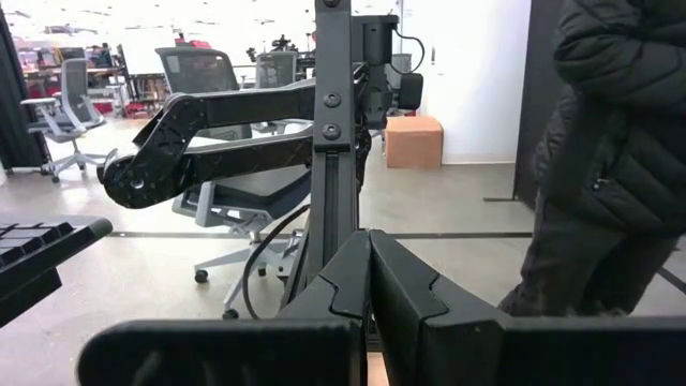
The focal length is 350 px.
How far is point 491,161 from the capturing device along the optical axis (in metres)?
3.259

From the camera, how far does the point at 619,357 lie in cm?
3.5

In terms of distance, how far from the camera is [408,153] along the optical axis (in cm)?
324.6

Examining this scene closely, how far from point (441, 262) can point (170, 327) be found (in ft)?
6.220

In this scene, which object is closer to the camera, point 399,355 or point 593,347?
point 593,347

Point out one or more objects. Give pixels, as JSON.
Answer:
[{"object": "person", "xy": [611, 150]}]

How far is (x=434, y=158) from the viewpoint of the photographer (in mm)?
3261

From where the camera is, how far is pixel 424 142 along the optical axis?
3.201 m

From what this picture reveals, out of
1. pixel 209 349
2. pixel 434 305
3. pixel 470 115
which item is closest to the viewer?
pixel 209 349

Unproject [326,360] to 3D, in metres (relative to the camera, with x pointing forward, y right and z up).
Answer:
(0.034, -0.002, -0.017)

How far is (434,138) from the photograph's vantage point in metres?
3.190

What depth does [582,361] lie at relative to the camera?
0.114 ft

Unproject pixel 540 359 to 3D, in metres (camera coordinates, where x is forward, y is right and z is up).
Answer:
(0.035, 0.020, -0.017)

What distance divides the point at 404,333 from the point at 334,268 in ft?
0.065

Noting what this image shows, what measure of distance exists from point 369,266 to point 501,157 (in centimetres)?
348.0

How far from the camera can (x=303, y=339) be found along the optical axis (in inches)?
1.36

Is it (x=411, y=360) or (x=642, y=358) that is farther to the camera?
(x=411, y=360)
